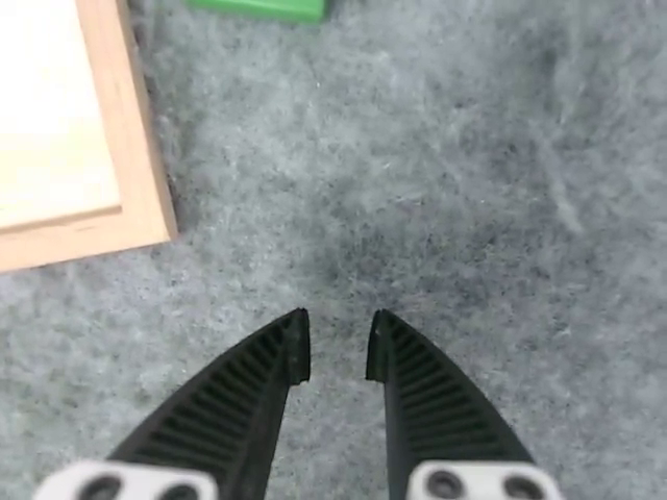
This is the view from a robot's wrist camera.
(1) How far is point (543, 127) from where the picture was taken in cm? Return JSON.
Solution: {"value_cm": 13.6}
(2) Can you tell how far point (76, 443) is from the camera in cm? Return JSON.
Solution: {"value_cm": 14.3}
(3) Give me the depth of point (172, 115). (Unit: cm) Return JSON.
Solution: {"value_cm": 13.5}
(4) please estimate depth for point (642, 324)
(Unit: cm) Return JSON.
Solution: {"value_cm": 14.4}
(5) How much distance lies between point (172, 115) and point (76, 443), point to point in cm? Return JSON.
Solution: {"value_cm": 10.2}
(6) Report the point-to-point distance between point (642, 324) and point (230, 266). (Unit: cm) Return JSON.
Solution: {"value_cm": 12.5}
(7) distance point (296, 279) and point (154, 182)
(Unit: cm) Return JSON.
Solution: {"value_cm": 4.8}
